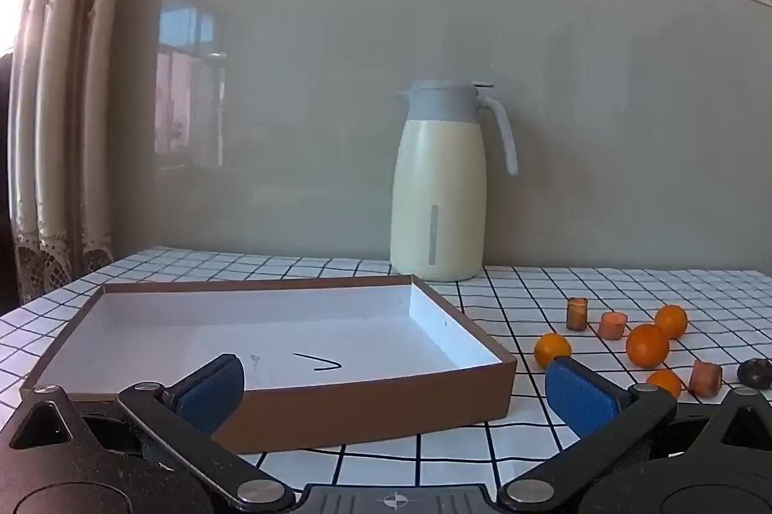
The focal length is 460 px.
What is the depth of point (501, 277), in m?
0.659
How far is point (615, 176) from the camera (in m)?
0.695
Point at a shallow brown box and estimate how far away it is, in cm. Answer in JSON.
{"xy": [374, 357], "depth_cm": 39.7}
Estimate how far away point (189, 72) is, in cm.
70.0
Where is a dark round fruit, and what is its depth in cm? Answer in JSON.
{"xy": [756, 374], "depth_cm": 30.8}
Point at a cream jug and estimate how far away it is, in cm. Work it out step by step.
Position in the image: (439, 180)
Edges: (448, 280), (461, 81)
Size in pixels = √((461 - 448)² + (280 - 81)²) = 199 px
True size ≈ 27.0 cm
Depth = focal length × true size / size in pixels = 460 × 27.0 / 199 = 62.4 cm
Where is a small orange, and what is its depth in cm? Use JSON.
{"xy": [647, 346], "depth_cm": 36.4}
